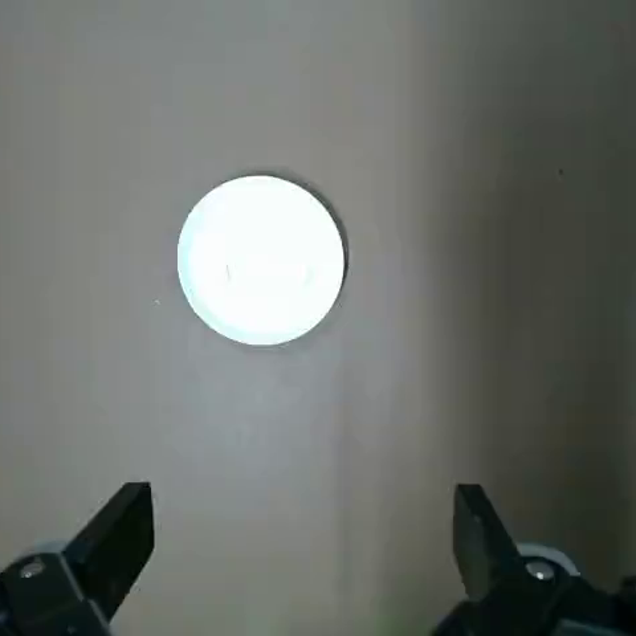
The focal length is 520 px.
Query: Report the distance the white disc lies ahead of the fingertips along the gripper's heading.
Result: Around 17.1 inches.
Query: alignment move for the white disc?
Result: Left 3.1 inches, up 2.8 inches.
